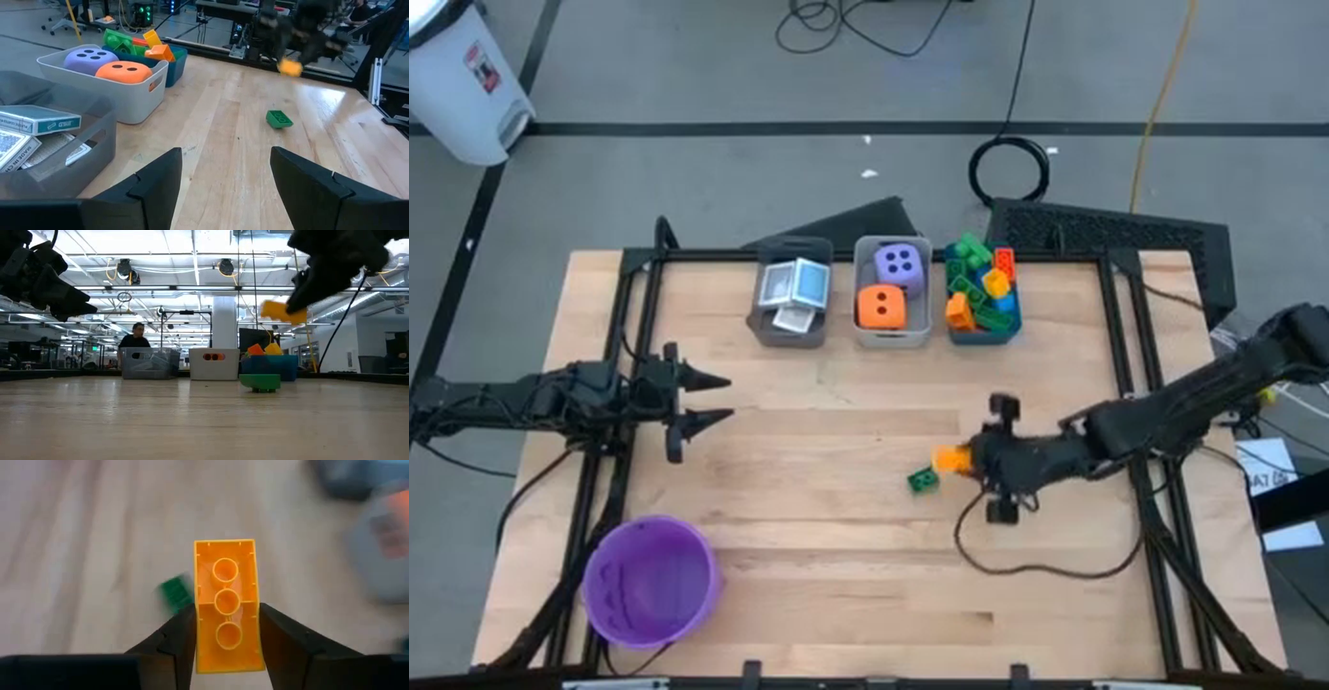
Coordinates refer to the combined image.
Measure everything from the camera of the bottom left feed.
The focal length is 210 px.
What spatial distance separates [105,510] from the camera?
266 mm

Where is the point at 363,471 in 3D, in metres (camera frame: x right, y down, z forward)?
(0.244, -0.161, 0.314)

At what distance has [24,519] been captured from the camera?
244 millimetres

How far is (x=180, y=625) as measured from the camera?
0.256 ft

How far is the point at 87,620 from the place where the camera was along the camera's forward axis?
0.208 metres

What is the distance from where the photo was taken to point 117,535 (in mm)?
253

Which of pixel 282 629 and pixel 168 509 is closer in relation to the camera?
pixel 282 629

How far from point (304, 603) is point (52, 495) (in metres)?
0.347

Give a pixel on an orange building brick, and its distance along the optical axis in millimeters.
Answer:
(227,604), 103 millimeters

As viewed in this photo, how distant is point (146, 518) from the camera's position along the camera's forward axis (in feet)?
0.886

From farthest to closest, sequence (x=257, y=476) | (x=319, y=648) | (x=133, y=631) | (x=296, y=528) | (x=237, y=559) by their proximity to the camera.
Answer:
1. (x=257, y=476)
2. (x=296, y=528)
3. (x=133, y=631)
4. (x=237, y=559)
5. (x=319, y=648)

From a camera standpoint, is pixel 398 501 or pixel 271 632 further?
pixel 398 501

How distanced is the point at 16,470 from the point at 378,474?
1.706 ft

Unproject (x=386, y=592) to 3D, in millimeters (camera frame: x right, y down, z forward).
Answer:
(229, 20, 257)

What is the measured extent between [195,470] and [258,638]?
0.302 m

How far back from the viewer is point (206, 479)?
1.044 ft

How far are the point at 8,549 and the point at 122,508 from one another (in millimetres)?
132

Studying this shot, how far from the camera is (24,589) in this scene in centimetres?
21.1
